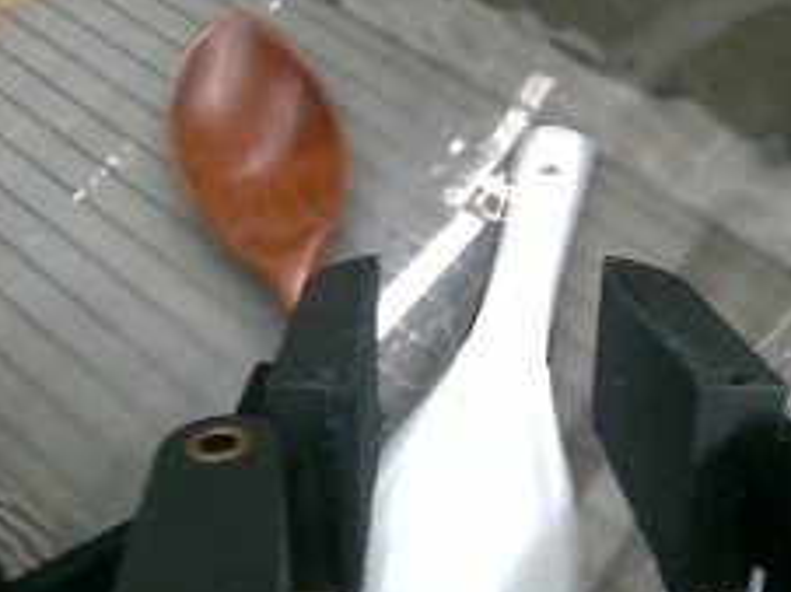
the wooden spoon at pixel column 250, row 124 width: 55 millimetres.
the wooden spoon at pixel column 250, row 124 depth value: 180 millimetres.
